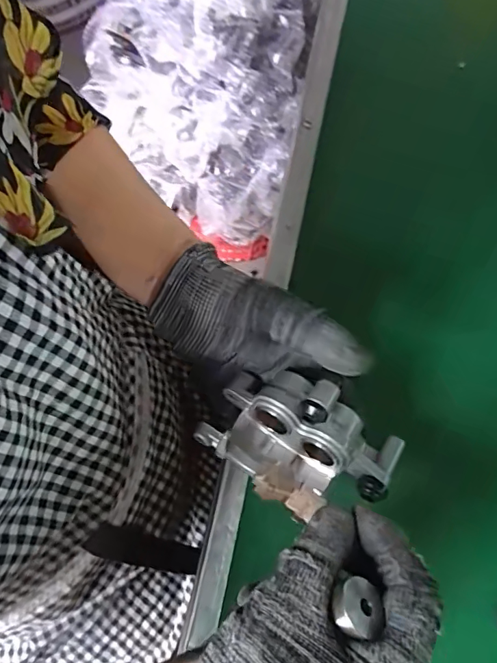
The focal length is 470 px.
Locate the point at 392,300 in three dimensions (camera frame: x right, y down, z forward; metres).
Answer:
(0.113, -0.022, 0.387)

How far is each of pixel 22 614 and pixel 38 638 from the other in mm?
75

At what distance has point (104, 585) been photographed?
0.36 m

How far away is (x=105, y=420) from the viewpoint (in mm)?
267

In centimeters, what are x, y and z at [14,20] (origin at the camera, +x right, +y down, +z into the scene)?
(-10.2, -13.2, 20.3)

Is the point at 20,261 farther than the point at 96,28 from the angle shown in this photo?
No

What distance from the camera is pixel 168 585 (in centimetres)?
43.0

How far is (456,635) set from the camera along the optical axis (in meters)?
0.31

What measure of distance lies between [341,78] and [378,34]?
5.6 cm

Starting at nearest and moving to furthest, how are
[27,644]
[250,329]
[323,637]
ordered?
[323,637] → [250,329] → [27,644]

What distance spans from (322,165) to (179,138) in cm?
37.0

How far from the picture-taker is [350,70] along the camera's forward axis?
0.45 meters

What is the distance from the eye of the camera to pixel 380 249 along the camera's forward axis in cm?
40.1

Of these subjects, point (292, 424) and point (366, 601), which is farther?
point (292, 424)

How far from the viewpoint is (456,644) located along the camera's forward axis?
30.6 cm

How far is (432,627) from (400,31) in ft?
1.56

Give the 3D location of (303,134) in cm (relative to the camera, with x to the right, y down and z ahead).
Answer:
(4.2, -15.7, 39.5)

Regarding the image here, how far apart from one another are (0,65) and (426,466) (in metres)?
0.35

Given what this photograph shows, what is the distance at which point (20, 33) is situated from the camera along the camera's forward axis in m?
0.21

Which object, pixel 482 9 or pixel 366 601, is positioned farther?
pixel 482 9

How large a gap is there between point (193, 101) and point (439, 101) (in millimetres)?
386

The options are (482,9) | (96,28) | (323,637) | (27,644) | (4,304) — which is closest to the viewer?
(323,637)

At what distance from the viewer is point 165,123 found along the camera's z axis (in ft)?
2.33
